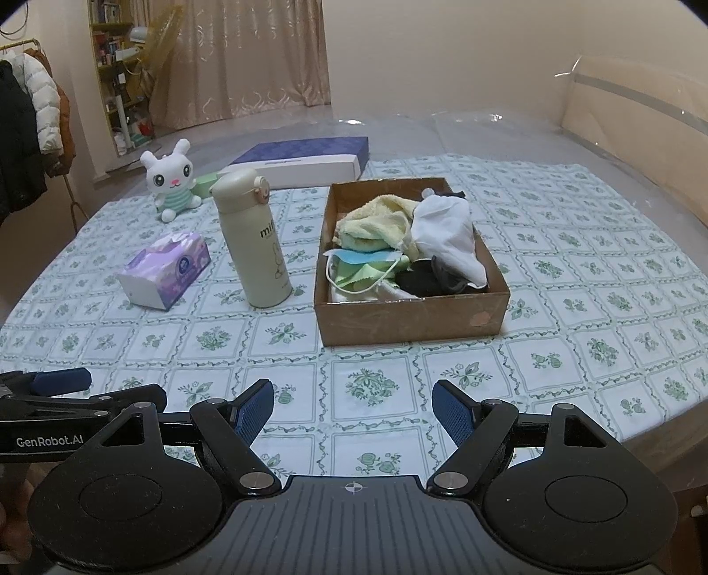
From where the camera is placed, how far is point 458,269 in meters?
0.409

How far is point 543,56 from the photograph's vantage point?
1.087 meters

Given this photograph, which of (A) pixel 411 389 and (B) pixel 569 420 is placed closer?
(B) pixel 569 420

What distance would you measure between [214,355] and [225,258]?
0.726 ft

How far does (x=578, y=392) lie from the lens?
30.7cm

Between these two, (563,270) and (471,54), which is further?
(471,54)

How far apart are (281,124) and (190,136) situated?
71.9cm

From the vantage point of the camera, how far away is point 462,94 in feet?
4.203

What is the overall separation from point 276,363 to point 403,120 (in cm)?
126.4

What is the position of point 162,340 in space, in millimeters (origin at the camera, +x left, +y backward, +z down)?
(268, -418, 50)

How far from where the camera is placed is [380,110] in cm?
135.0

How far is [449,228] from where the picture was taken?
0.430 m

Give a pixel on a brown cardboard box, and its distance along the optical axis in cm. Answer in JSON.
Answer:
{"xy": [412, 321], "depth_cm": 36.1}

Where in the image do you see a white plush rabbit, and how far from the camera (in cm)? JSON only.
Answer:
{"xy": [171, 182], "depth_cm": 65.2}

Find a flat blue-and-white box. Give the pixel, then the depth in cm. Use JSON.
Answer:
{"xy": [305, 162], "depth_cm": 73.0}

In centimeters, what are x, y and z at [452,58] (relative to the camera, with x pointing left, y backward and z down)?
(-46.7, -116.2, -113.8)

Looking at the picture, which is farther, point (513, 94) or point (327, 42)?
point (513, 94)

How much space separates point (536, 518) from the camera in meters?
0.043

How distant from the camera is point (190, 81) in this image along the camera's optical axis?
5.659 ft

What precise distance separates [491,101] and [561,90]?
0.439 m

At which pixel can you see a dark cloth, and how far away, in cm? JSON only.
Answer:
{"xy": [425, 279], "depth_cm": 39.7}

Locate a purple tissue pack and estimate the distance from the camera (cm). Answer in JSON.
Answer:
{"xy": [166, 270], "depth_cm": 44.1}

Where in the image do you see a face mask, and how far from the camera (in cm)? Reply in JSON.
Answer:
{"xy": [363, 266], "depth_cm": 38.8}
